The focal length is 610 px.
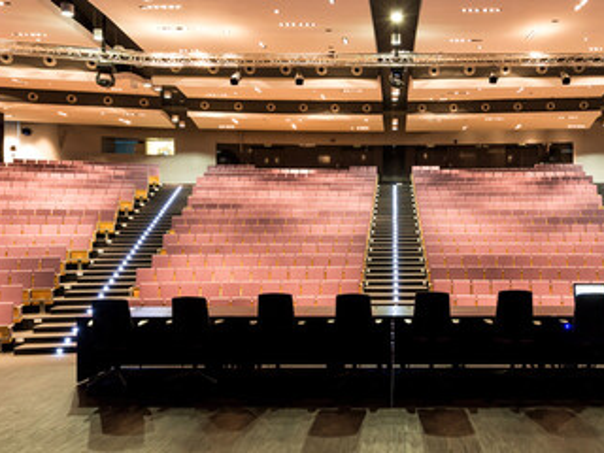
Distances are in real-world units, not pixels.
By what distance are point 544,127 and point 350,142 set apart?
18.0 ft

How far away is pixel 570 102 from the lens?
13.3 metres

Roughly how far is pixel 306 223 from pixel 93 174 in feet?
21.1

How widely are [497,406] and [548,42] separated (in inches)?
286

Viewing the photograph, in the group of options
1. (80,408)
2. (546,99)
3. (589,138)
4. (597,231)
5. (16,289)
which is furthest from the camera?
(589,138)

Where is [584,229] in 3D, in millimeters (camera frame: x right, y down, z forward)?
(4384, 42, 8892)

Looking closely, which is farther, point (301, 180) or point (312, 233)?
point (301, 180)

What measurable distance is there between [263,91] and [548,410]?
10.8 meters

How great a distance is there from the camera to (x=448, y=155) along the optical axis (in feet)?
58.0

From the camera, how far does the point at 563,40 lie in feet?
29.4

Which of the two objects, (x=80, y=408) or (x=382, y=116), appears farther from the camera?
(x=382, y=116)

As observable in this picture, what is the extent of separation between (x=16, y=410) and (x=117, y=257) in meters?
5.47

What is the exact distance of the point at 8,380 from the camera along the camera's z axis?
16.4ft

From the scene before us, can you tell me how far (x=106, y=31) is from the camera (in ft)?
31.6

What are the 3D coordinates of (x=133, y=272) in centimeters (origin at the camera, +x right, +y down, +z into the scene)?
(-228, 64, 885)

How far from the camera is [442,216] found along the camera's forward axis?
1010cm

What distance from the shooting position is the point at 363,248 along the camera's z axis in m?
8.64

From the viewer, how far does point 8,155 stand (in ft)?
57.6

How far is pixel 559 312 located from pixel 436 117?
434 inches

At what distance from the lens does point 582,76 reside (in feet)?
35.1

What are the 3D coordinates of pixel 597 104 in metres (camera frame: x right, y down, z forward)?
(6.83, -2.83, 13.20)

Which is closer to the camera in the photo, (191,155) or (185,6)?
(185,6)

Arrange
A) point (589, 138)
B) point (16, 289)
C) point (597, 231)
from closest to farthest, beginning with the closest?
point (16, 289), point (597, 231), point (589, 138)
